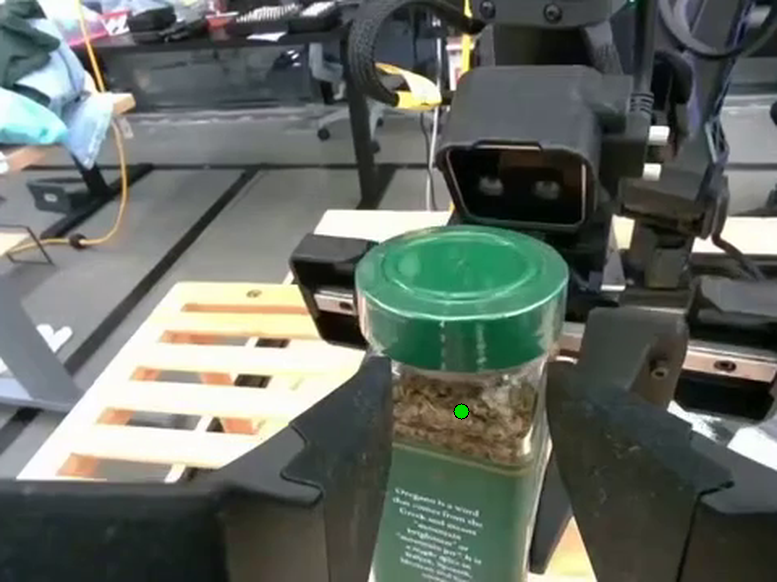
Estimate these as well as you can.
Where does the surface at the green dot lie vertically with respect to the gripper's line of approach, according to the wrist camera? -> down by 2 mm
